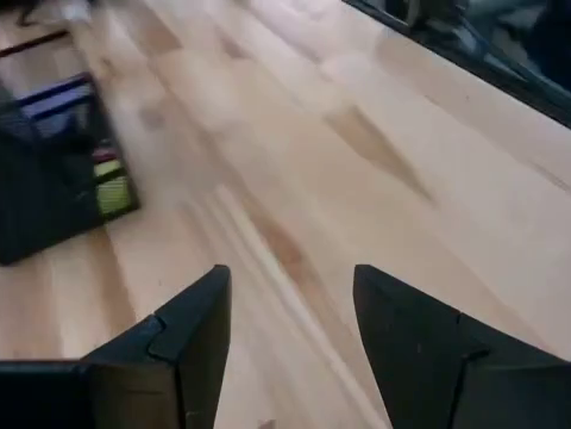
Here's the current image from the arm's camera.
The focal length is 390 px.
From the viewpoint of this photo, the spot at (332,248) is 24.1 cm away.
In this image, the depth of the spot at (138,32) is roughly 44.6 cm.
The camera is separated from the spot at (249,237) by 25.1 cm.
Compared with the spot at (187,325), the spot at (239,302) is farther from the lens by 15.6 cm.
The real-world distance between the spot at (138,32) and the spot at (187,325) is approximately 47.2 cm.
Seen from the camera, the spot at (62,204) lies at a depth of 25.3 cm.
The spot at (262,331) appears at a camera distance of 21.1 cm.
